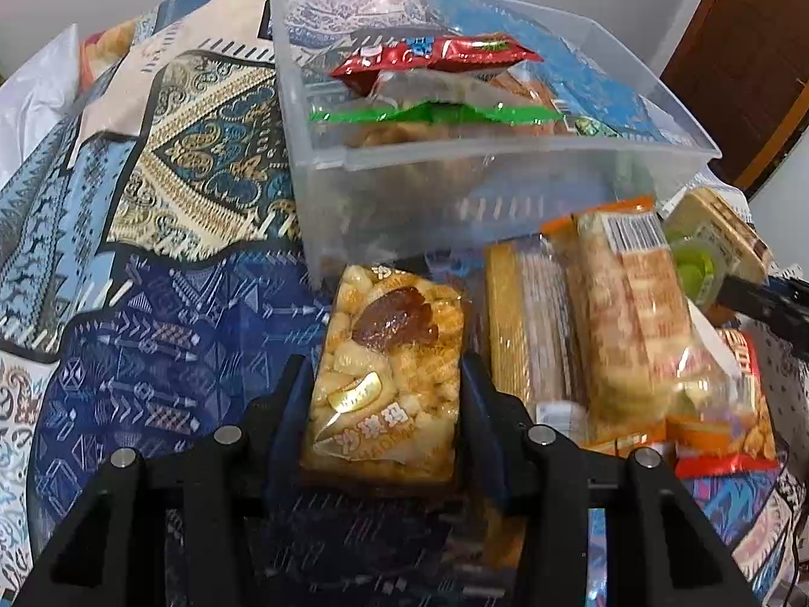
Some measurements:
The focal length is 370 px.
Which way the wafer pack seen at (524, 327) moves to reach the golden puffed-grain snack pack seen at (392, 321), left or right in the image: left.
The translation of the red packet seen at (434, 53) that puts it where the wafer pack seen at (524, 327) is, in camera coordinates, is 0.024 metres to the right, 0.108 metres down and 0.023 metres back.
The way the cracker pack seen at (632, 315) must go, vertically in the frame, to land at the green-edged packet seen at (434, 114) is up.
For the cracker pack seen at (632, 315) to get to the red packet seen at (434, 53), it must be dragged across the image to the left.
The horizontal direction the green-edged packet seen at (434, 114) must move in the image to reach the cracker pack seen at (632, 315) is right.
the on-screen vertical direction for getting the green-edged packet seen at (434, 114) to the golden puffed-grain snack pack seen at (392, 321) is down
